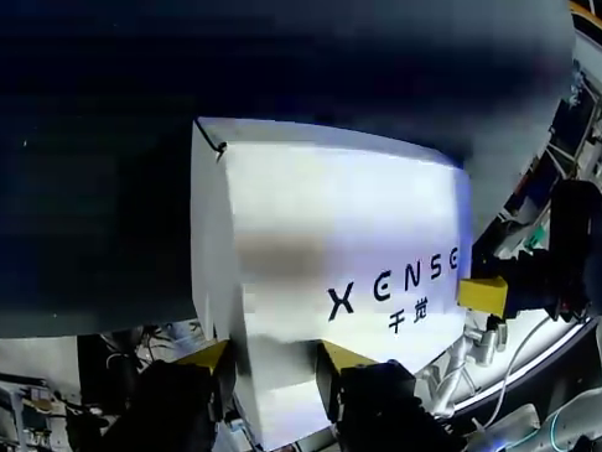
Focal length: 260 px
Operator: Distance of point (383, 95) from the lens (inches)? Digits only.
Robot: 5.8
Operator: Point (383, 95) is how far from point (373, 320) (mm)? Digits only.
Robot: 133
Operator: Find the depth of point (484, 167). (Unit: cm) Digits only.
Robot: 29.3
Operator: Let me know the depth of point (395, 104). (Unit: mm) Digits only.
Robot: 156
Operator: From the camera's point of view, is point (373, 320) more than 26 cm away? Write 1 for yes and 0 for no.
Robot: 0
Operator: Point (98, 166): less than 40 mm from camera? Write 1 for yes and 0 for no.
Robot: 0
